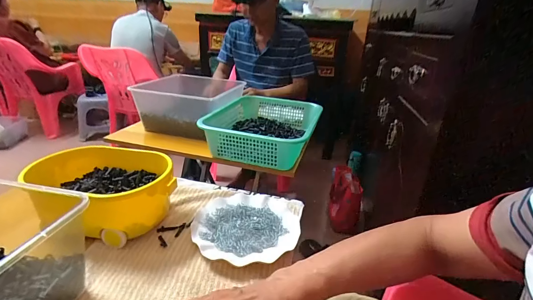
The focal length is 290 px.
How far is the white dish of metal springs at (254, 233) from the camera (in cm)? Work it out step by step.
Edge pixels: (190, 229), (300, 229)
Physical size ≈ 20.1 cm
Size in the image = 300 − 190 = 110 px
Distance = focal length × physical size / size in the image = 290 × 20.1 / 110 = 53.0 cm
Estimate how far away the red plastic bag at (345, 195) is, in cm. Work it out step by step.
Edge pixels: (348, 166), (339, 233)
Physical size ≈ 31.4 cm
Size in the image = √((348 − 339)² + (233 − 166)²) = 68 px
Distance = focal length × physical size / size in the image = 290 × 31.4 / 68 = 133.9 cm
